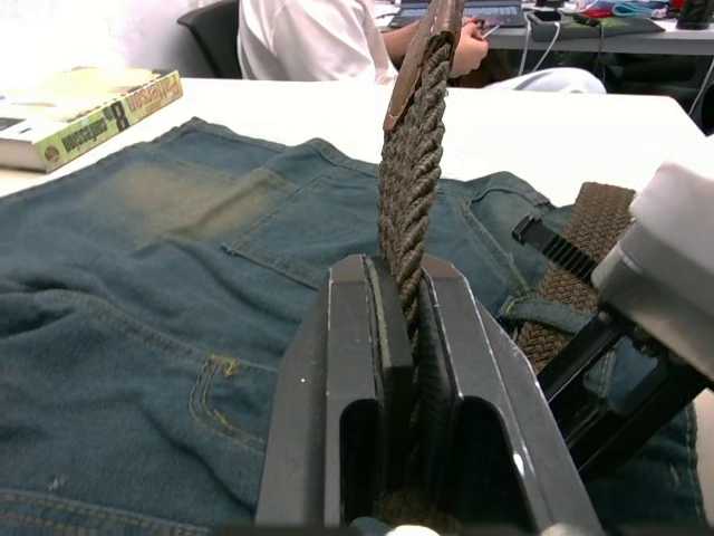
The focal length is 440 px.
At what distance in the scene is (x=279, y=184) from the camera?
1.283 ft

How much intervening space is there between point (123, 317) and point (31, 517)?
0.106 meters

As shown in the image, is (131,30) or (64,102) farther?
(131,30)

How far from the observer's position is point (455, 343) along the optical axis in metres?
0.062

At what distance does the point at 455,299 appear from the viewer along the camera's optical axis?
0.228ft

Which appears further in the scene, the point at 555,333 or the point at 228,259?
the point at 228,259

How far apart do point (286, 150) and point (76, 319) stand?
0.916 ft

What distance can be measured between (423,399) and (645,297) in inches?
3.13

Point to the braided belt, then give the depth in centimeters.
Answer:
[412, 190], 7.7 centimeters

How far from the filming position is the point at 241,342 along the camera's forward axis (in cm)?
24.1

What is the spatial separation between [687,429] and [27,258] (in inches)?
15.93

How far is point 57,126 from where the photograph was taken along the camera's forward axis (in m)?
0.457

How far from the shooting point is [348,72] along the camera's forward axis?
2.609 feet

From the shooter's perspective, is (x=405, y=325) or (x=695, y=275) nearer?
(x=405, y=325)

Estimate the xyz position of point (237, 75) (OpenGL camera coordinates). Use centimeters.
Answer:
(-22.9, 37.3, -85.7)

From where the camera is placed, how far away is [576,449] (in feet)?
0.461

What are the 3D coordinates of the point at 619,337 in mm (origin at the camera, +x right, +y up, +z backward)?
(81, -22, -131)

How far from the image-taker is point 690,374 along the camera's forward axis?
12.0 cm
